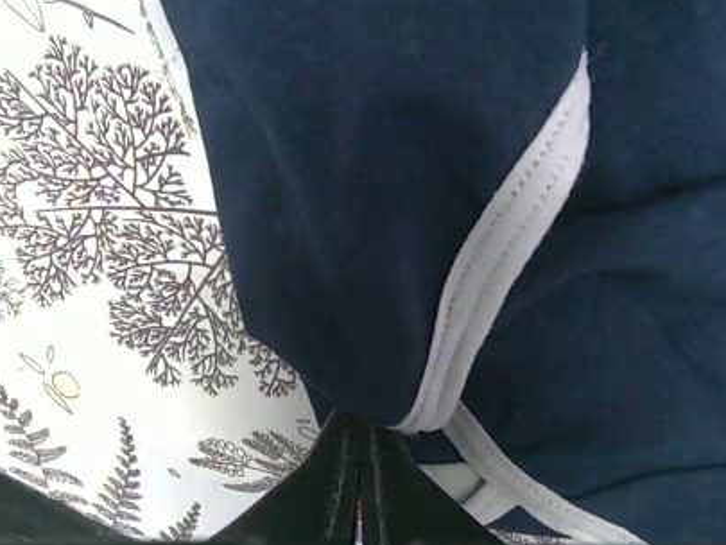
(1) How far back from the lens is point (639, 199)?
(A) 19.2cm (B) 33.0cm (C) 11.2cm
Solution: (C)
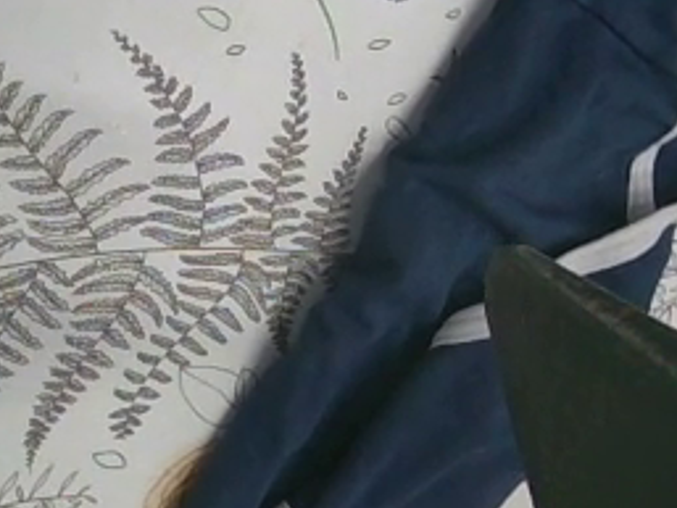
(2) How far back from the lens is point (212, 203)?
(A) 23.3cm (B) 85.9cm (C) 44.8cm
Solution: (A)
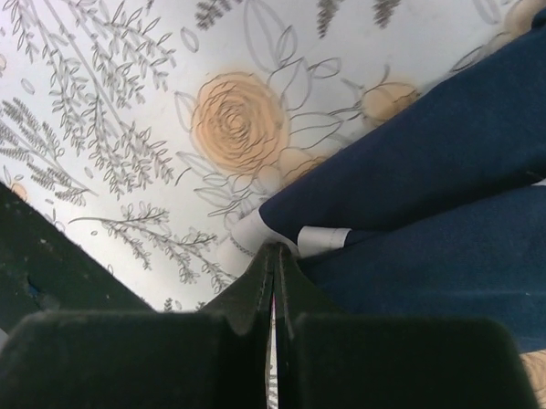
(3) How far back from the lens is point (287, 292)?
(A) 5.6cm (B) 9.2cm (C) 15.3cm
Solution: (B)
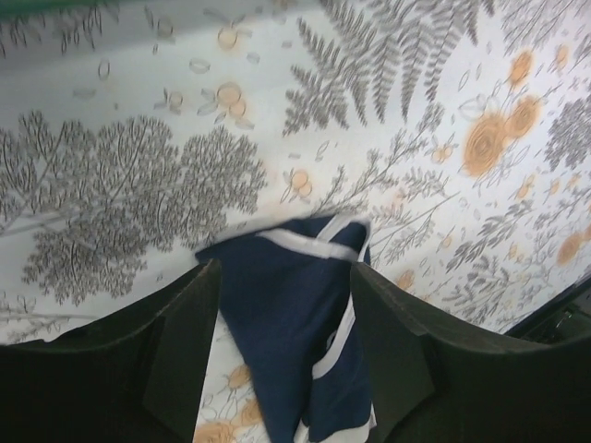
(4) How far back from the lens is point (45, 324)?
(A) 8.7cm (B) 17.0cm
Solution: (B)
